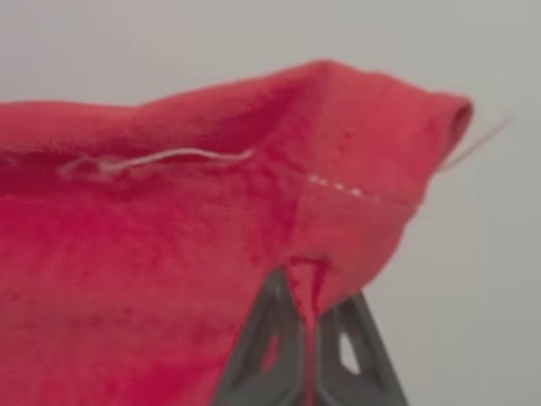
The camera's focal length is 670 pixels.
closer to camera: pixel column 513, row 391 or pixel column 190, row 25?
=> Pixel column 190, row 25.
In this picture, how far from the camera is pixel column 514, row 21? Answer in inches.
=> Around 14.0 in.
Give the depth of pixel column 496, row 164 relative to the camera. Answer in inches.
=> Around 15.4 in.
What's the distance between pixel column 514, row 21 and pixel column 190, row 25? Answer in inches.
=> Around 7.0 in.
